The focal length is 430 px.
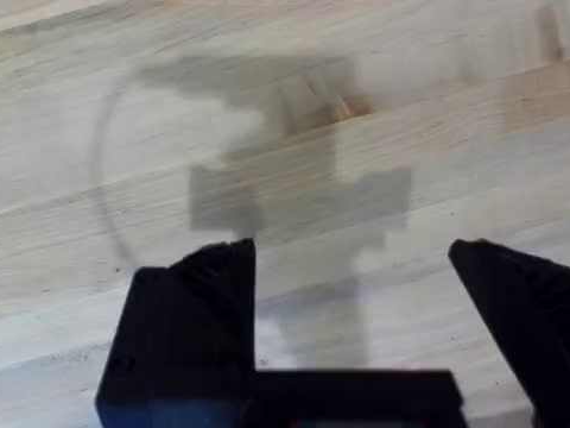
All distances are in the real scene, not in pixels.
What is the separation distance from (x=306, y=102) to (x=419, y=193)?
128 mm

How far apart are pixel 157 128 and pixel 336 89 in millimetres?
154

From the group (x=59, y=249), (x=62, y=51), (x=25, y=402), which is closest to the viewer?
(x=62, y=51)

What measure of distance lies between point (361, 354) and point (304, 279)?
0.096 m

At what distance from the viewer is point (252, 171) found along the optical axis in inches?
14.72

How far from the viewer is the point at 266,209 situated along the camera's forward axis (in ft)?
1.254

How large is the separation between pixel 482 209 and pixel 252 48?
247 mm

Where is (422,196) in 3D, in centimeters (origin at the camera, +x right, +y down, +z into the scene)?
(12.1, -1.5, 39.3)

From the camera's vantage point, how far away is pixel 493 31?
0.370 m

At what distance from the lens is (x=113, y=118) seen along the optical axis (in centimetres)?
35.3

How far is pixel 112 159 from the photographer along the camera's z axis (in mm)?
360

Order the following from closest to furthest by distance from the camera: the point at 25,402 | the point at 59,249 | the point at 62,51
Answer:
1. the point at 62,51
2. the point at 59,249
3. the point at 25,402

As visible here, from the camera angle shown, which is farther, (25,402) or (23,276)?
(25,402)

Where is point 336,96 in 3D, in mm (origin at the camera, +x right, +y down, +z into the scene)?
(43, -98, 368)

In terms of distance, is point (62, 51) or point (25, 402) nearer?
point (62, 51)

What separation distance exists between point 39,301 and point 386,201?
1.071 ft

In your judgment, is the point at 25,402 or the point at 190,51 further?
the point at 25,402

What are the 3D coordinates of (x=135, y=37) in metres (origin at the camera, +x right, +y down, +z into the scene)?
(-0.120, -0.142, 0.342)

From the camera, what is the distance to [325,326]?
411 millimetres

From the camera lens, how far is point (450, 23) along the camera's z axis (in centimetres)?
36.5

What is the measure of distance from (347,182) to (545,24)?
20.5 cm

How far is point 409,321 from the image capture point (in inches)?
16.48

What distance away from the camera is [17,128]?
347 mm
